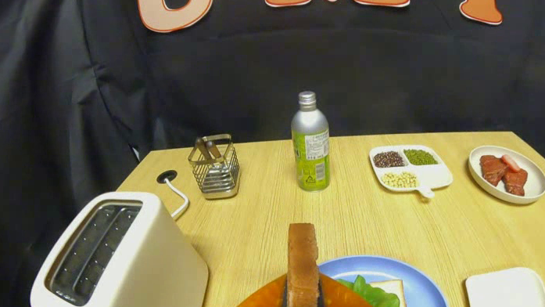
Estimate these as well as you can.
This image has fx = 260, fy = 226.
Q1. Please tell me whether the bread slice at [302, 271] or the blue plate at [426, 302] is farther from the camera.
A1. blue plate

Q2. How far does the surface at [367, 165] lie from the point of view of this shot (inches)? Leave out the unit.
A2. 20.9

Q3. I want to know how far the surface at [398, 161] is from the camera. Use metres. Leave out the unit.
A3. 0.502

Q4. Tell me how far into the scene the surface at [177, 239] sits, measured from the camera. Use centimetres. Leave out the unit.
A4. 25.1

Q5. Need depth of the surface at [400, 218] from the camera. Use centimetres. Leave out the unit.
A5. 37.3

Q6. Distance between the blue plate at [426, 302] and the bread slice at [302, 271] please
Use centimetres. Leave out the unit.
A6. 24.3

